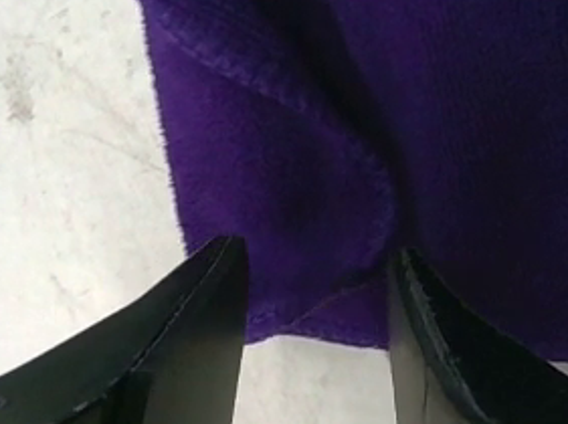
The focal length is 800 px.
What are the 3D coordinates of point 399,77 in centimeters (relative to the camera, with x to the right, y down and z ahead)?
(2.1, -2.4, 14.0)

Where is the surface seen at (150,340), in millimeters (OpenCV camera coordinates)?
(-16, 15, 98)

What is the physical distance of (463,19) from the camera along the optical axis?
4.98 inches

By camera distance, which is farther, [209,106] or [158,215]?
[158,215]

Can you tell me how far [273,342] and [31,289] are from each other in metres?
0.106

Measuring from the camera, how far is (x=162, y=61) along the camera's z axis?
165mm

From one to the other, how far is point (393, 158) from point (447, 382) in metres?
0.071

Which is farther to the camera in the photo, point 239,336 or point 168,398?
point 239,336

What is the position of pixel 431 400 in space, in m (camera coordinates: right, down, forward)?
(0.015, 0.020, 0.082)

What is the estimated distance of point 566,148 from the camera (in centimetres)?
12.5

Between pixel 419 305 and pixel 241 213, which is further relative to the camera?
pixel 241 213

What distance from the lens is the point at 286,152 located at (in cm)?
15.6

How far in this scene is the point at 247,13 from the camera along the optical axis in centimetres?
14.1

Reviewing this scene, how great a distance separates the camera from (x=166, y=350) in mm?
95

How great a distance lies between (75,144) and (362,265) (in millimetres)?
100

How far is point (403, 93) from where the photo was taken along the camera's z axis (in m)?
0.141

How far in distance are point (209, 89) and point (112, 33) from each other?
0.048 m

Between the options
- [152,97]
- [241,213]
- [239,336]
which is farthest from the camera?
[152,97]

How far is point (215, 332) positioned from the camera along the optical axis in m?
0.121

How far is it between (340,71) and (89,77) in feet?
0.278

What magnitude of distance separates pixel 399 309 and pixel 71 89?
126 millimetres

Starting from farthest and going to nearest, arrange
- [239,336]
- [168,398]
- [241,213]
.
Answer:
1. [241,213]
2. [239,336]
3. [168,398]

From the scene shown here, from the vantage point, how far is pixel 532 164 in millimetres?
130
